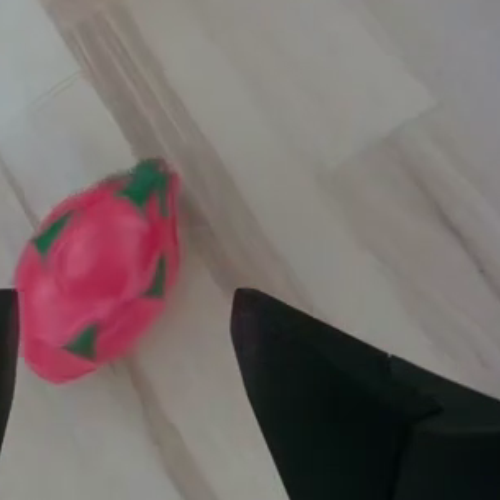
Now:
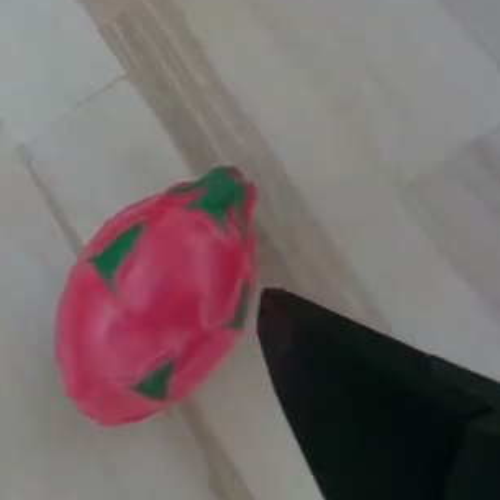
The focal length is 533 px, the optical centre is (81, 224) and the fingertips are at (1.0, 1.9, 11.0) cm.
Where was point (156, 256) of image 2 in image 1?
[90, 236]
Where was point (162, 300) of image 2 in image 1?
[90, 274]
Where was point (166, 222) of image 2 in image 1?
[98, 207]
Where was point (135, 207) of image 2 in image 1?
[78, 193]
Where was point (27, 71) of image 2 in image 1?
out of view
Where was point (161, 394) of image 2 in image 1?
[91, 355]
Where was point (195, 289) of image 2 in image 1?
[119, 264]
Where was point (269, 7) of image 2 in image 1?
[211, 14]
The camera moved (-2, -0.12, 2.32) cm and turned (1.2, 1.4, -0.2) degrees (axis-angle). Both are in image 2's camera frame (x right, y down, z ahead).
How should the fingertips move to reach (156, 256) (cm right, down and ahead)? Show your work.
Same point in image 1: (90, 236)
Lens distortion: small
Without the rotation = (90, 236) rotated by (-1.2, -1.4, 0.2) degrees = (77, 247)
Disparity in x = 77 - 156 = -79 px
Pixels from centre = 77 - 81 = -4 px
Depth = (focal length · move right - pixels from centre · move ahead) / disparity = (533 · (-2) - (-4) · 2.32) / (-79) = (-1066 - (-9.28)) / (-79) = -1056.72 / (-79) = 13.4 cm
Right of the camera = (x - centre x) · depth / focal length = (156 - 81) · 13.4 / 533 = 1.9 cm
Down from the camera = (y - centre y) · depth / focal length = (256 - 224) · 13.4 / 533 = 0.8 cm
From the fingertips = (right, down, depth) - fingertips = (1.9, 0.8, 13.4) - (1.0, 1.9, 11.0) = (0.9, -1.1, 2.4) cm
Between the fingers? no
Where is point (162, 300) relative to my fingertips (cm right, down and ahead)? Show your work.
Same point in image 1: (90, 274)
Lens distortion: small
Without the rotation = (90, 274) rotated by (-1.2, -1.4, 0.2) degrees = (77, 285)
Disparity in x = 77 - 162 = -85 px
Pixels from centre = 77 - 81 = -4 px
Depth = (focal length · move right - pixels from centre · move ahead) / disparity = (533 · (-2) - (-4) · 2.32) / (-85) = (-1066 - (-9.28)) / (-85) = -1056.72 / (-85) = 12.4 cm
Right of the camera = (x - centre x) · depth / focal length = (162 - 81) · 12.4 / 533 = 1.9 cm
Down from the camera = (y - centre y) · depth / focal length = (300 - 224) · 12.4 / 533 = 1.8 cm
From the fingertips = (right, down, depth) - fingertips = (1.9, 1.8, 12.4) - (1.0, 1.9, 11.0) = (0.9, -0.1, 1.4) cm
Between the fingers? maybe
